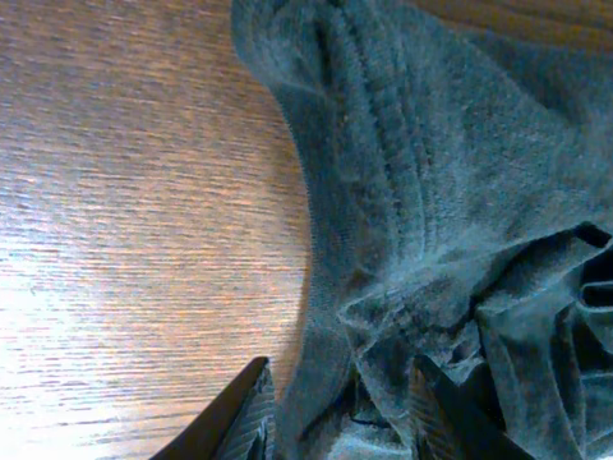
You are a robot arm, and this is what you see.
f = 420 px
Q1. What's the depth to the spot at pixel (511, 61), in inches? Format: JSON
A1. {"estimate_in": 4.2}

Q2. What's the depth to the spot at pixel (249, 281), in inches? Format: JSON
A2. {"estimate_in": 5.5}

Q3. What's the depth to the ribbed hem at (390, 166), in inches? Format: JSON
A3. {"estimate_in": 4.0}

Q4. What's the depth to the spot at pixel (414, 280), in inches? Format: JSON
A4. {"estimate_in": 5.1}

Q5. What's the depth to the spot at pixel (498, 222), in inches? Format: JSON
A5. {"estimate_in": 4.4}

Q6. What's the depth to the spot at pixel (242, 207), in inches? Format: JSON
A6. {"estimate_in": 5.0}

